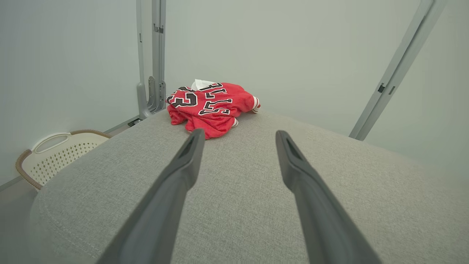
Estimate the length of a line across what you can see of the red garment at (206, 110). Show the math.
Real size ~ 20.2 cm
Edge pixels: (170, 115), (260, 105)
Size in pixels = sqrt((260 - 170)**2 + (115 - 105)**2) = 91 px
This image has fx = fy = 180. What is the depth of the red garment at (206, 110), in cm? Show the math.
Depth = focal length * real size / size in pixels = 180 * 20.2 / 91 = 40.0 cm
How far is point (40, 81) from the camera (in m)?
0.453
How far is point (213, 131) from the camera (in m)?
0.333
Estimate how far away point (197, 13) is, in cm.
62.0
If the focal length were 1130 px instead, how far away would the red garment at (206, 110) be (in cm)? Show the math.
Depth = focal length * real size / size in pixels = 1130 * 20.2 / 91 = 250.8 cm
